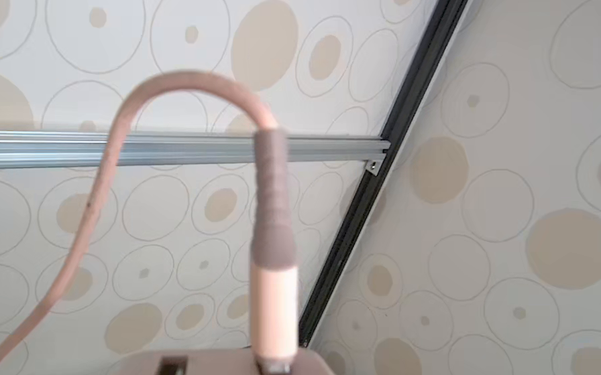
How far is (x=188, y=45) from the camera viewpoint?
548mm

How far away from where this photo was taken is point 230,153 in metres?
0.63

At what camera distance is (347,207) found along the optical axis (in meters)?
0.92

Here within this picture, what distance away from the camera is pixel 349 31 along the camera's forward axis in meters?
0.71

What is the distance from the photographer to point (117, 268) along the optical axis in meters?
0.63

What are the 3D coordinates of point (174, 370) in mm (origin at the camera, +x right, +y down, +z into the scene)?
(-22, 30, 73)

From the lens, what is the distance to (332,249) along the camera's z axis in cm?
95.1

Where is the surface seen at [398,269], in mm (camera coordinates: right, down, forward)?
(178, 150, 879)

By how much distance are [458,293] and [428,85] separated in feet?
1.08

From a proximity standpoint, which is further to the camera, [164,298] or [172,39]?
[164,298]

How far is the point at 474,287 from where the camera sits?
78.0 centimetres

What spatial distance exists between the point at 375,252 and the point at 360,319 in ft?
0.46

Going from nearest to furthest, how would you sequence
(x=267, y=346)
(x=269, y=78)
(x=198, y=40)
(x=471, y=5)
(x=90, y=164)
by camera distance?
(x=267, y=346), (x=90, y=164), (x=198, y=40), (x=269, y=78), (x=471, y=5)

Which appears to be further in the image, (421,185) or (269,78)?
(421,185)

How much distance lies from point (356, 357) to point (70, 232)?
643 mm

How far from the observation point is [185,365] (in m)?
0.07

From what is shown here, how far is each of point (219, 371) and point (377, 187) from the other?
83.7 cm

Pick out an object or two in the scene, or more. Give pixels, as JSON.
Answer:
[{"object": "cord", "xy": [72, 256]}]
